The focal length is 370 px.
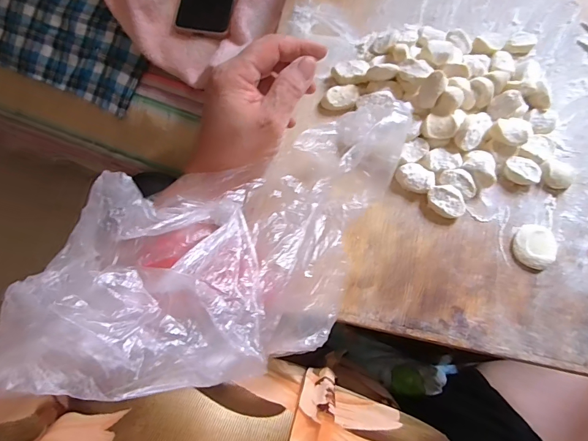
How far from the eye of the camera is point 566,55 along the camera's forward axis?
400mm

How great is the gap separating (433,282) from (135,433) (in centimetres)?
24.6

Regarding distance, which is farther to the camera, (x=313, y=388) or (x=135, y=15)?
(x=135, y=15)

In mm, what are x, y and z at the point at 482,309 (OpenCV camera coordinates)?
(159, 75, 314)

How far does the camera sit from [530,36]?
39.9cm

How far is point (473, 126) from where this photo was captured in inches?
13.58

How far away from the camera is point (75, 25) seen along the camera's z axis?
50.8 cm

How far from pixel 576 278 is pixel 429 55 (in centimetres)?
24.8

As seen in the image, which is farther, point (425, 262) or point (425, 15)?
point (425, 15)

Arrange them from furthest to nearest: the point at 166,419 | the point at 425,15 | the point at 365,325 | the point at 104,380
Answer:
the point at 425,15 > the point at 365,325 > the point at 166,419 > the point at 104,380

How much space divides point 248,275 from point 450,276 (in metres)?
0.203

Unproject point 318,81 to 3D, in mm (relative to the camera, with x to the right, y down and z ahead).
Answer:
(25, -144, 388)

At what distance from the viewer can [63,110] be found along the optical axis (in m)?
0.528

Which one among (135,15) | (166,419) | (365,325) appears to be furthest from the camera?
(135,15)

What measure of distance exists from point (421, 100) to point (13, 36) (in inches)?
22.14

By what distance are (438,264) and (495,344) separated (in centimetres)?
7.7

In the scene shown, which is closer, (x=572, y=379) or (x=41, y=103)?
(x=572, y=379)

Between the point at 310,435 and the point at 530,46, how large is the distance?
0.435m

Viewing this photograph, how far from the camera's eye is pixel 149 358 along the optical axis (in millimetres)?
154

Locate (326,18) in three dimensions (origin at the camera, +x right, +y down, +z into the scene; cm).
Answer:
(3.6, -22.7, 41.8)

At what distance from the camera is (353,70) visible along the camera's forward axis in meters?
0.378

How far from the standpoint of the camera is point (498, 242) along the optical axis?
0.332 metres

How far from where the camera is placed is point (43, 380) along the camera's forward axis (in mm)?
138
